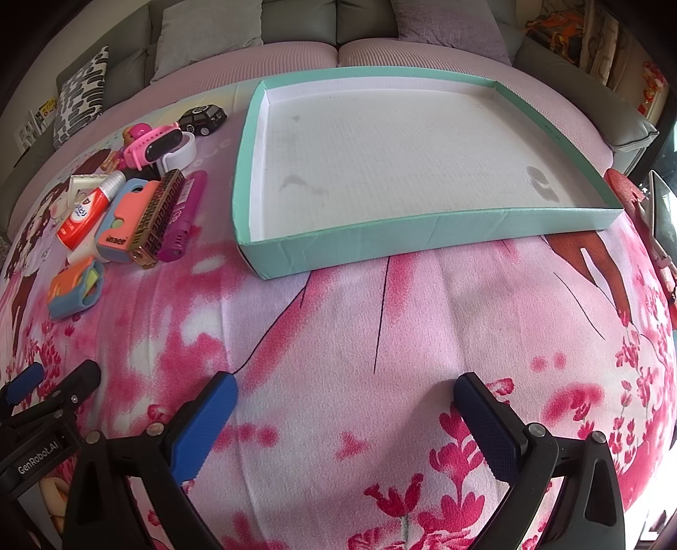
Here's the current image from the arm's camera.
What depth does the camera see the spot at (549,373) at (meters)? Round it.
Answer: I'd estimate 0.10 m.
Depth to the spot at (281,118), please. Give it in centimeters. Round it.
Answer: It's 19 cm away.
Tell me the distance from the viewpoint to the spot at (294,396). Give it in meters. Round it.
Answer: The camera is 0.10 m from the spot at (294,396).
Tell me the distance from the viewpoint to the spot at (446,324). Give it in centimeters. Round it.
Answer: Approximately 11 cm.
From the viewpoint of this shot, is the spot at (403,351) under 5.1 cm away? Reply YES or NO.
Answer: NO.
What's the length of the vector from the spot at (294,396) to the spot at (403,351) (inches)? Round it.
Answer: Somewhere around 2 in.
